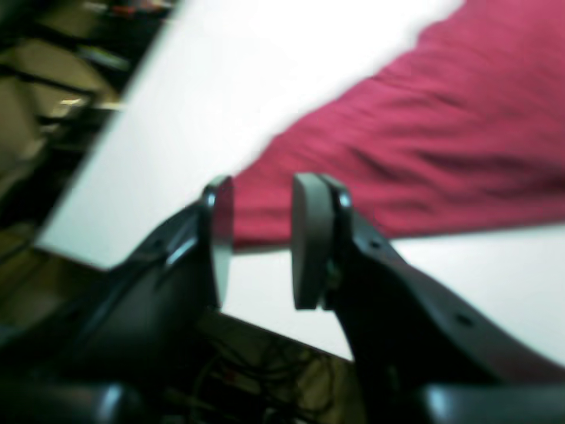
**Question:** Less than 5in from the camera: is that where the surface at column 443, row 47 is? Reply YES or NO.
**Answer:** NO

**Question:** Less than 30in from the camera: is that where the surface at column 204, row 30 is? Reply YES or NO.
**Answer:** YES

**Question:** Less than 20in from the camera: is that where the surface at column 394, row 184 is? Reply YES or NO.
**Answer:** YES

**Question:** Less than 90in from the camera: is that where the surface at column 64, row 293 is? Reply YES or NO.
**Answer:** YES

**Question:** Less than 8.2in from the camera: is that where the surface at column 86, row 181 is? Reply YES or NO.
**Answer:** NO

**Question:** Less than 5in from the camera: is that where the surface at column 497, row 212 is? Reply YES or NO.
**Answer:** NO

